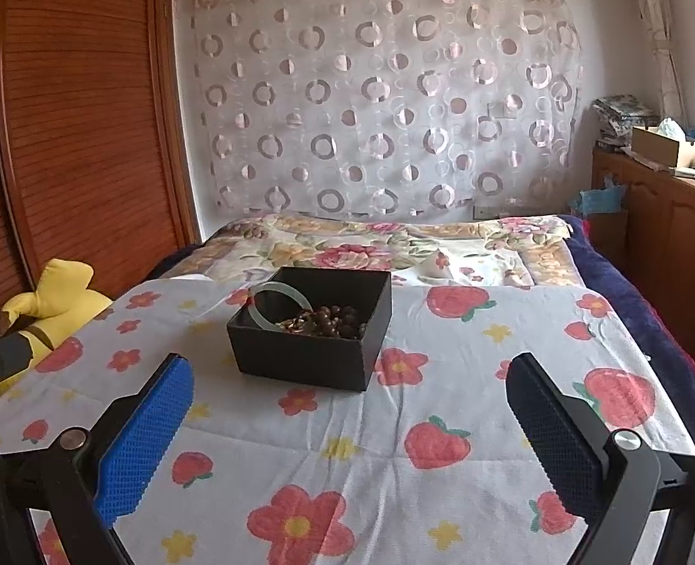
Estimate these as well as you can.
The real-world distance between pixel (598,244) and pixel (304,22) is approximately 1.97 metres.
The distance from pixel (585,417) to pixel (385,108) is 2.15 metres.
The estimated distance from pixel (302,336) to pixel (210,206) is 2.32 metres.
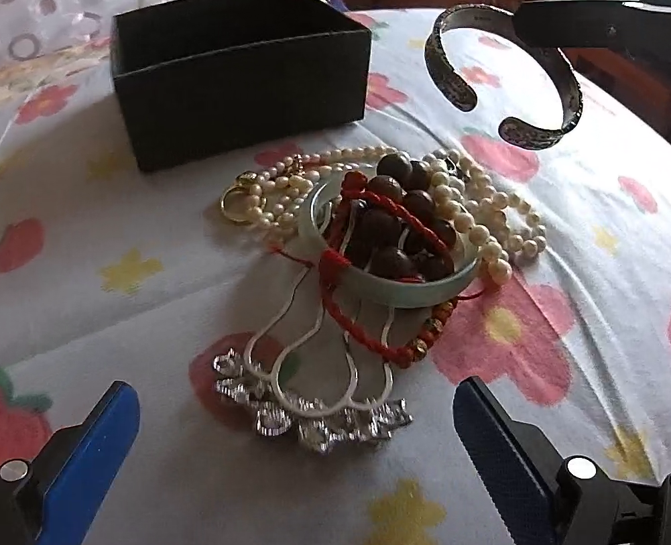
The real-world distance between pixel (132,255) and pixel (533,161) is approximately 0.22 metres.
The distance from pixel (219,161) to pixel (528,199) is 0.16 metres.
The estimated distance from pixel (443,180) to pixel (226,170) is 0.11 metres.
